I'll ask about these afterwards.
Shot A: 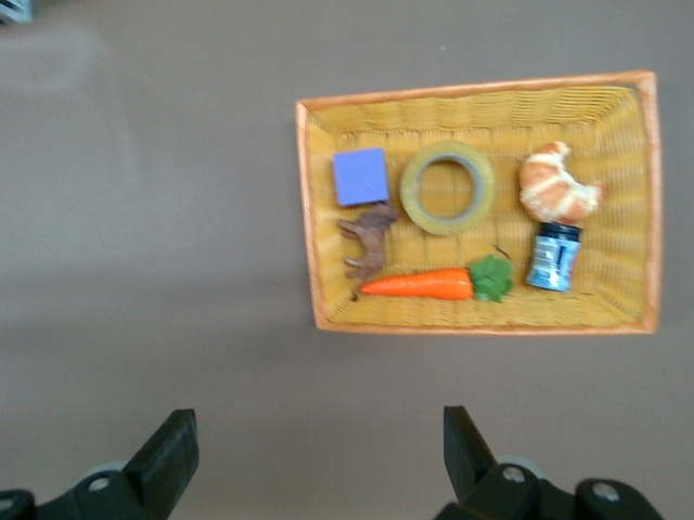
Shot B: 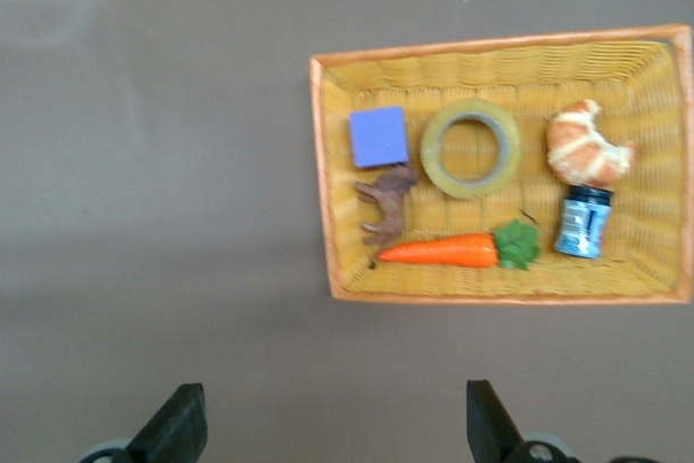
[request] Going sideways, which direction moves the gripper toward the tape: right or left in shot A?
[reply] right
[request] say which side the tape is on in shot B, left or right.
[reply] right
